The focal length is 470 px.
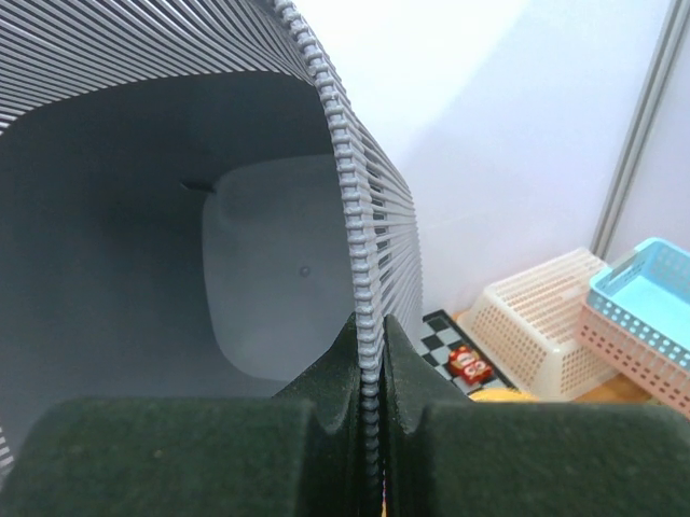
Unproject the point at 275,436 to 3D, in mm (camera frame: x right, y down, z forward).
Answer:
(-5, 13, 33)

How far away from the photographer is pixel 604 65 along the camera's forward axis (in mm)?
768

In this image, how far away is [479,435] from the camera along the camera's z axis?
0.105ft

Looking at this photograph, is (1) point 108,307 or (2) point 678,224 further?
(2) point 678,224

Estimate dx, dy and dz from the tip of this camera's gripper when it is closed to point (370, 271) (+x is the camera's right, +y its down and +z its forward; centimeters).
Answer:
(-0.3, -1.7, -4.3)

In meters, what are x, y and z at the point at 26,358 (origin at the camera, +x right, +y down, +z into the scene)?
(-0.149, 0.047, 0.226)

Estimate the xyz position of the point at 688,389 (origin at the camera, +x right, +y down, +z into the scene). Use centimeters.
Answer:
(47.2, 18.0, 60.3)

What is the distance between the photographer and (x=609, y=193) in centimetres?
97.2

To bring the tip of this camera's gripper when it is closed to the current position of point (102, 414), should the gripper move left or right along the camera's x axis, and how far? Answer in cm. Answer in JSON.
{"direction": "left", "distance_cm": 2.7}

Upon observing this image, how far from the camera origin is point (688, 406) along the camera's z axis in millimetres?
615

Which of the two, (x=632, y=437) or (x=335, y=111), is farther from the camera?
(x=335, y=111)

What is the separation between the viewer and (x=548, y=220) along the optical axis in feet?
3.08

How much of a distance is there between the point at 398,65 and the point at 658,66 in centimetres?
54.0

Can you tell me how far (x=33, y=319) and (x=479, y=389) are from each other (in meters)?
0.70

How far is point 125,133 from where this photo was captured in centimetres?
23.9

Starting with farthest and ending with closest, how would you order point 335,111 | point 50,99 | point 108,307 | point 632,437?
point 108,307 → point 50,99 → point 335,111 → point 632,437

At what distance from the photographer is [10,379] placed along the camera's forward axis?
218 millimetres

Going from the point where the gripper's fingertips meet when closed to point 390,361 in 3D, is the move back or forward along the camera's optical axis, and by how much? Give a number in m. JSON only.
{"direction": "back", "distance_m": 0.048}

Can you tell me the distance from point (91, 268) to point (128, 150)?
66mm

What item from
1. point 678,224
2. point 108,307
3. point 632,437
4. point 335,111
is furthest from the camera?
point 678,224

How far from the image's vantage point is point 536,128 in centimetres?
78.5

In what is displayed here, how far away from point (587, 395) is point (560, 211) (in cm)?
37.3

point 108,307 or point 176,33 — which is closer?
point 176,33

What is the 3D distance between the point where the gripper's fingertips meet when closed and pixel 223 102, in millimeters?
142

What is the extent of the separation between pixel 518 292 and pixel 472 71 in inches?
16.02

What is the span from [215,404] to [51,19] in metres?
0.19

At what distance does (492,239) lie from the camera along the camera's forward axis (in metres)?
0.89
